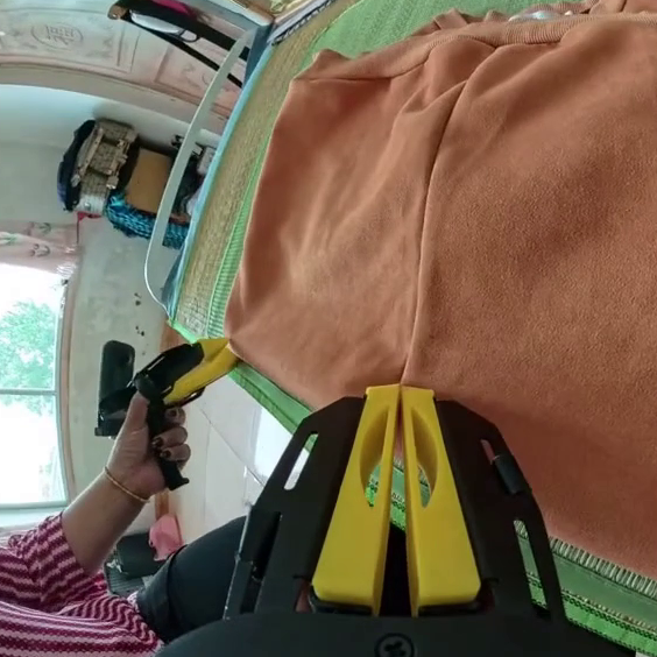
Quick sanity check: the point at (225, 507) more than 0.88m out from the camera?

yes

What is the direct line distance between the point at (467, 545) and the point at (359, 107)? A rough figure will do.

0.4m

Estimate the camera's range to the point at (226, 480). A rough figure will do.

2.1m

does the point at (467, 545) exceed 0.11m in distance from the camera

no

Work out whether the point at (164, 156) or the point at (319, 503) is the more distant one.

the point at (164, 156)

Depth to the point at (359, 107), please. A rough figure will do.

0.3m

In this picture, how far from the camera is the point at (193, 181)? A rough figure will do.

2.1m

